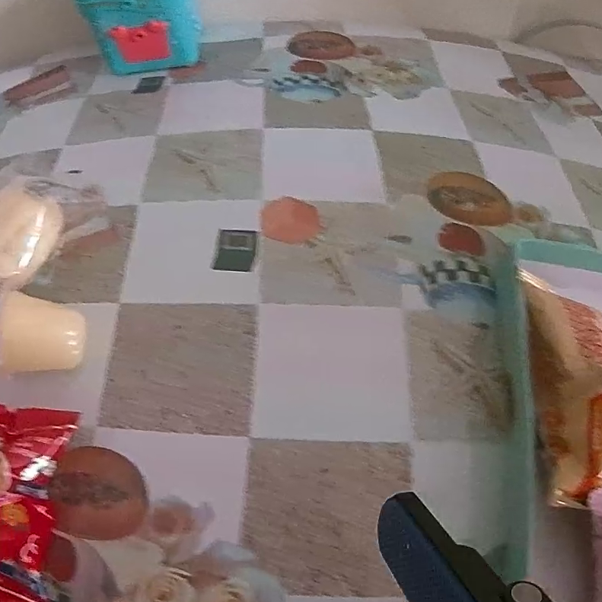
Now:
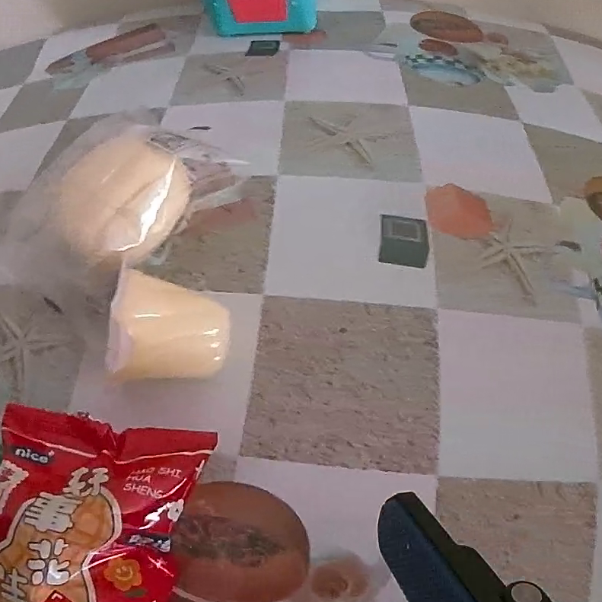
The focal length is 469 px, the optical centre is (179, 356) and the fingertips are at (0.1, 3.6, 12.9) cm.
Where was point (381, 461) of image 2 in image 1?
[203, 426]
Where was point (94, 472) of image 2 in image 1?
out of view
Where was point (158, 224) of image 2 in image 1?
[36, 255]
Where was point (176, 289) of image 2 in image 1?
[44, 304]
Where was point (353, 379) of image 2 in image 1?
[183, 364]
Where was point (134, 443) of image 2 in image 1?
[22, 419]
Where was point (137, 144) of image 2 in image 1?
[18, 193]
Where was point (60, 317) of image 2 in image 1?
out of view
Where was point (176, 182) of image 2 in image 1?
[48, 221]
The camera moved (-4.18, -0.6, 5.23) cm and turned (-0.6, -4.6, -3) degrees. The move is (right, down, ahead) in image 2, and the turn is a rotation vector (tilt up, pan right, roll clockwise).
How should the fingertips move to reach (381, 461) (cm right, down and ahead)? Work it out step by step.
Match in image 1: (203, 426)
Lens distortion: too large to triangulate
Depth ≈ 14.0 cm
Right of the camera ≈ 6.5 cm
Down from the camera ≈ 3.4 cm
From the fingertips = (right, down, depth) - fingertips = (6.5, 3.4, 14.0) - (0.1, 3.6, 12.9) = (6.4, -0.2, 1.1) cm
If I closed now, would that point be between the fingertips? no
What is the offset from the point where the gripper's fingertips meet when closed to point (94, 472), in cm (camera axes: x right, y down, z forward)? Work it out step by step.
Match in image 1: out of view, so can't triangulate
Depth ≈ 12.9 cm
Right of the camera = (x - centre x) · depth / focal length = (94 - 179) · 12.9 / 469 = -2.3 cm
Down from the camera = (y - centre y) · depth / focal length = (472 - 356) · 12.9 / 469 = 3.2 cm
From the fingertips = (right, down, depth) - fingertips = (-2.3, 3.2, 12.9) - (0.1, 3.6, 12.9) = (-2.4, -0.4, 0.0) cm
If I closed now, would that point be between the fingertips? maybe
